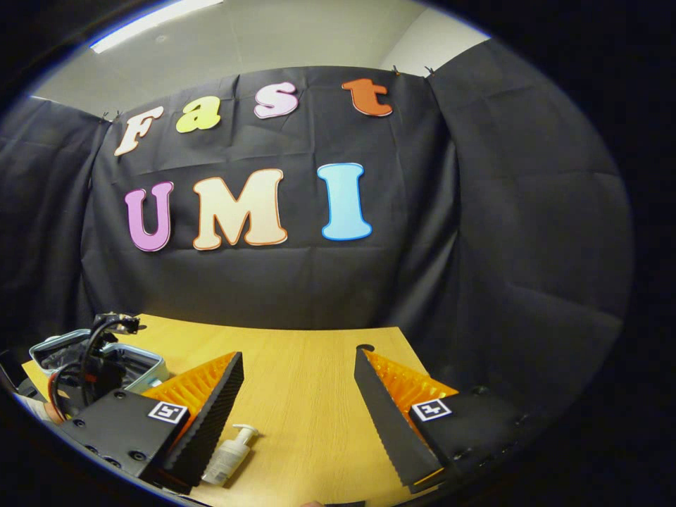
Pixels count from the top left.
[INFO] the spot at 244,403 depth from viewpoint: 34.9 cm
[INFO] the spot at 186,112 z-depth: 69.5 cm
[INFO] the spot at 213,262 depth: 74.9 cm
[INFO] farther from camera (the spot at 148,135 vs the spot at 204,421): The spot at 148,135
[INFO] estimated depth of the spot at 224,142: 73.2 cm
